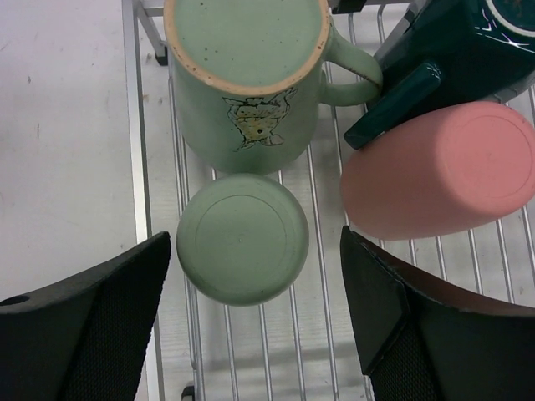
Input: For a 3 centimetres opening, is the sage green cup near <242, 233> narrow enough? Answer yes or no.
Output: No.
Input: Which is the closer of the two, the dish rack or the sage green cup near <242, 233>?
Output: The sage green cup is closer.
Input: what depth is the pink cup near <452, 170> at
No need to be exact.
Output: That's 14 centimetres.
